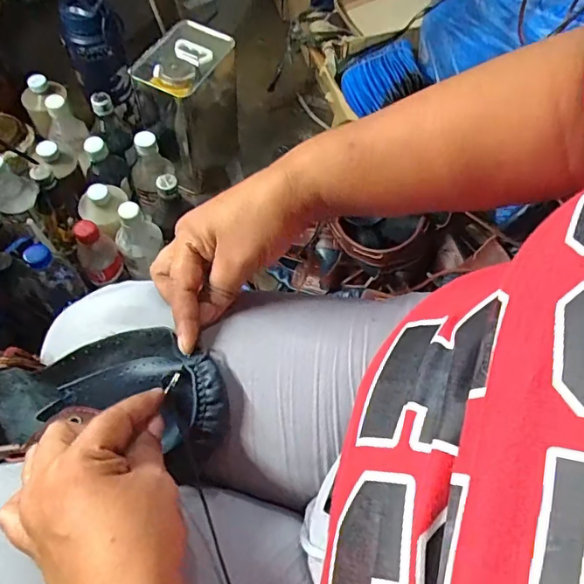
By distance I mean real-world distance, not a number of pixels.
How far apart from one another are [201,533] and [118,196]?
581 mm

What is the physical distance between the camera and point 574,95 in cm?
26.7

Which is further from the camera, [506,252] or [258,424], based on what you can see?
[506,252]

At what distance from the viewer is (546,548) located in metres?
0.131

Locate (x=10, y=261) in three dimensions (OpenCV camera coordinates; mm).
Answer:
(-376, -40, 668)

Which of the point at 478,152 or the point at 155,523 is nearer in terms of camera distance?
the point at 155,523

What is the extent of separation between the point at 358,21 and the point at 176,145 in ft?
1.407

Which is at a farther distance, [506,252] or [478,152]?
[506,252]

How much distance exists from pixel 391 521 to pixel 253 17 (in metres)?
1.187

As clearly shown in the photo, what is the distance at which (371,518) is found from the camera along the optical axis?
20.3cm

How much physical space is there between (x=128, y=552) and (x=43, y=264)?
0.495 metres

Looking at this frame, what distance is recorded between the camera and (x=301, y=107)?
3.474 ft

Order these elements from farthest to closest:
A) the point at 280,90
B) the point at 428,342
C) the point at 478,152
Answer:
the point at 280,90
the point at 478,152
the point at 428,342

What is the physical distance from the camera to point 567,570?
12.6cm

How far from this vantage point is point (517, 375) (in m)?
0.157

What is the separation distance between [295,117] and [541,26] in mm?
567

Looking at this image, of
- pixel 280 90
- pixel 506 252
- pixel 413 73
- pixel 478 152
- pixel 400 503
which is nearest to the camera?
pixel 400 503

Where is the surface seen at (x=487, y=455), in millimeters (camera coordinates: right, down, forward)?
(60, 50, 154)

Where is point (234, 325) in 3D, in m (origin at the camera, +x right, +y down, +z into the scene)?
(-0.039, 0.023, 0.340)

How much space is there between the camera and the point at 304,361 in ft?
1.088

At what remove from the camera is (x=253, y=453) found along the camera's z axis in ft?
1.078

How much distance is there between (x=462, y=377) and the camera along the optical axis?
0.670 ft

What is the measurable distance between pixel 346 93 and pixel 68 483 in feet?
2.211
